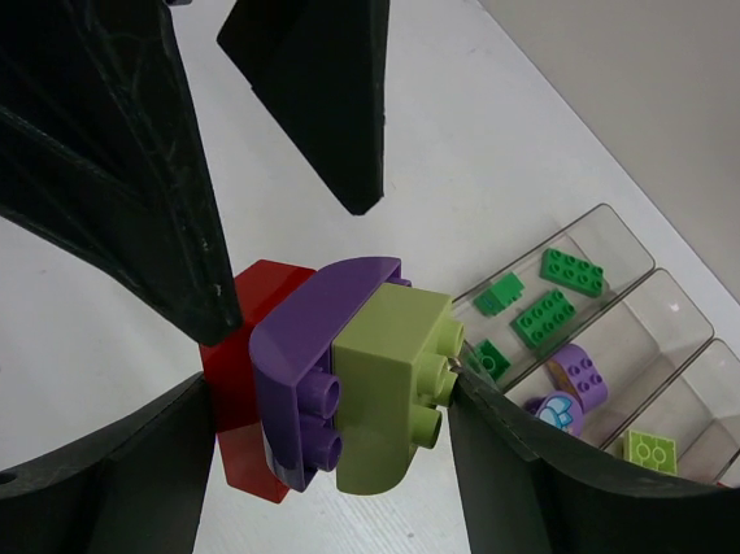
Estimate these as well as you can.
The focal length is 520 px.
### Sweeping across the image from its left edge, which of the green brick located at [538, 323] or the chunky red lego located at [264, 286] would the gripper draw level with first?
the chunky red lego

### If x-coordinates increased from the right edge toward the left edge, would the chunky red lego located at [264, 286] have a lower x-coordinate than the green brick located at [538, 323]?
no

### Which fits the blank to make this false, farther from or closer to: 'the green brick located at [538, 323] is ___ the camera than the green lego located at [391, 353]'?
closer to

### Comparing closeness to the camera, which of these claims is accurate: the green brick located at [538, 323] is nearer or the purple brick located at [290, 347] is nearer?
the purple brick is nearer

